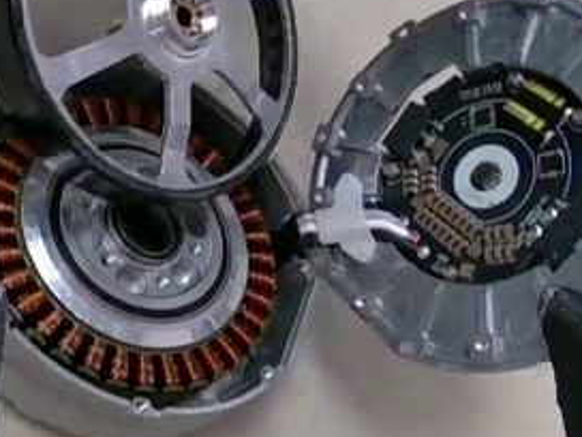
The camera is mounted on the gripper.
Camera-wise, pixel (264, 26) or pixel (48, 202), which is closer?
=> pixel (48, 202)
Which lies at the greater depth: pixel (1, 211) or pixel (334, 193)?
=> pixel (334, 193)
Depth to pixel (165, 43), please. (Unit: meters) No need to be exact.
=> 0.20 metres
Compute the depth of pixel (41, 290) in camera coordinates. (Unit: meters) No need to be exact.
=> 0.17 metres
Please report the distance between the lens and pixel (332, 427). (Unit: meters) No need to be exact.
=> 0.23 metres
